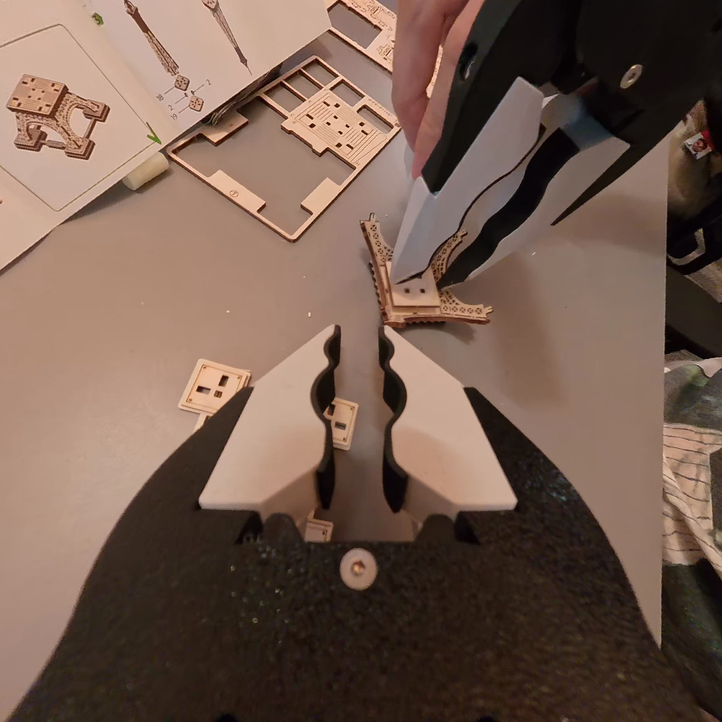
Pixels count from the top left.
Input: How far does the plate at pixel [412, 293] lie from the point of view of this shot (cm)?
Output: 18.5
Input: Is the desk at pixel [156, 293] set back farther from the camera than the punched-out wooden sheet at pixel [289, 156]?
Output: no
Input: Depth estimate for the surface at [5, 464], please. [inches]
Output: 4.6
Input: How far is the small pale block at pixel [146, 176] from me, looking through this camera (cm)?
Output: 16.6
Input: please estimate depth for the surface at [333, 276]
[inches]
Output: 7.5
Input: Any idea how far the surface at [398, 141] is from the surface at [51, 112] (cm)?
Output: 21.6
